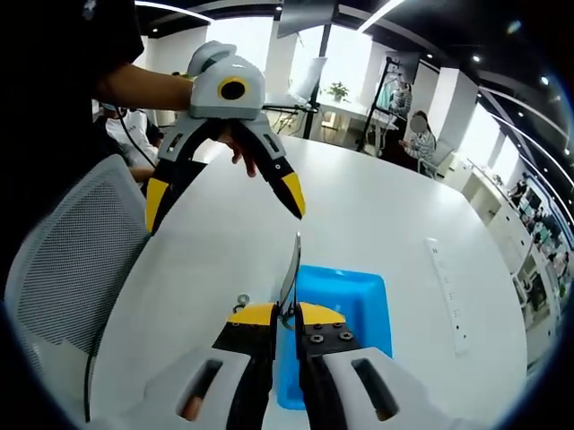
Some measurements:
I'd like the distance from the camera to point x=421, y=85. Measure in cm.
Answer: 244.6cm
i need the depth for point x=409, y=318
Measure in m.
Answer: 0.232m
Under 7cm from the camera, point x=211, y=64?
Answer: no
